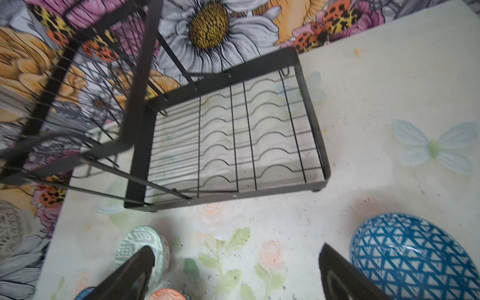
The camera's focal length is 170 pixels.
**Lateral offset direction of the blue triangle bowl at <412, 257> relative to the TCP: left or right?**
Looks like right.

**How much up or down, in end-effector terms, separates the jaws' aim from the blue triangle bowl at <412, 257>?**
Move 12.6 cm down.

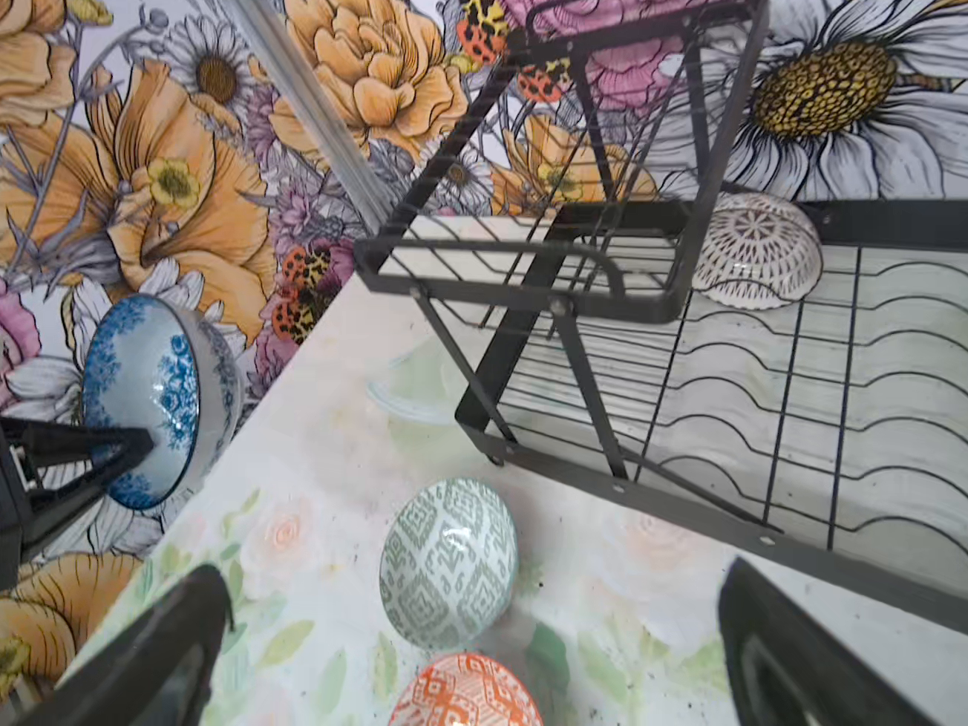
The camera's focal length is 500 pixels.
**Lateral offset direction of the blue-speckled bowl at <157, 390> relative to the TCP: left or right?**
Looks like left.

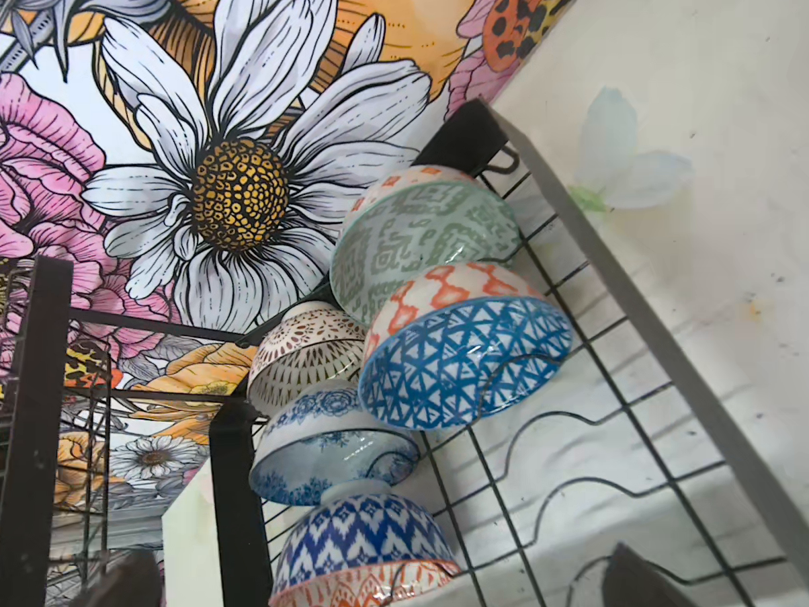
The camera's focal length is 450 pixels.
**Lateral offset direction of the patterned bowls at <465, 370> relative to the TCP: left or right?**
Looks like right.

